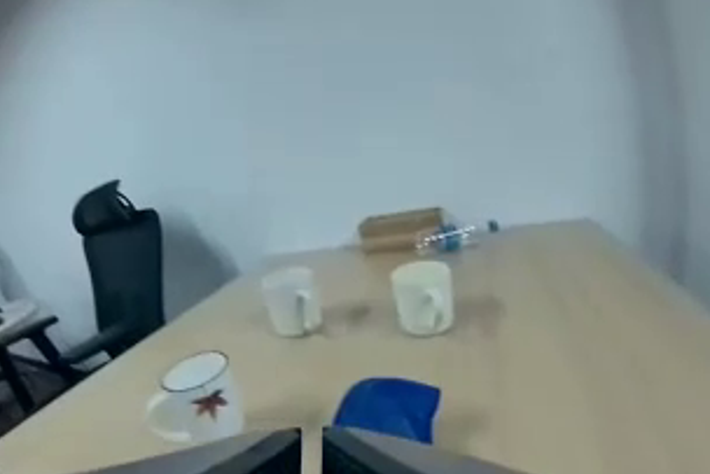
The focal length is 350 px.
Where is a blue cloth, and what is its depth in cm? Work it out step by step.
Position in the image: (398, 407)
Endpoints: (343, 397), (435, 415)
Size in the image = √((435 - 343)² + (415 - 397)²) = 94 px
True size ≈ 8.4 cm
Depth = focal length · true size / size in the image = 350 · 8.4 / 94 = 31.3 cm
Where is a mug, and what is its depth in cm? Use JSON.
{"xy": [199, 407], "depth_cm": 33.5}
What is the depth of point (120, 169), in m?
1.369
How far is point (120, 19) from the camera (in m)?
1.128
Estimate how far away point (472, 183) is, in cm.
92.3
